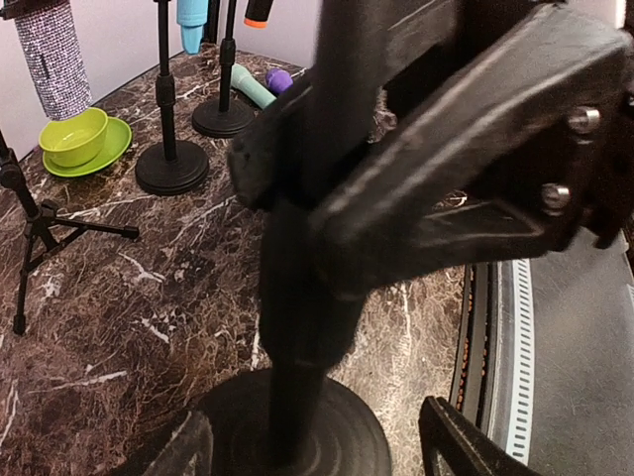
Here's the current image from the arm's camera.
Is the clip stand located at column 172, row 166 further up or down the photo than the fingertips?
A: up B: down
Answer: A
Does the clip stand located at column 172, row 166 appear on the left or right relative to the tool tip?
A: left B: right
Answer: A
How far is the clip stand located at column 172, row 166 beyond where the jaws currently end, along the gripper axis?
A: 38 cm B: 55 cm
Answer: A
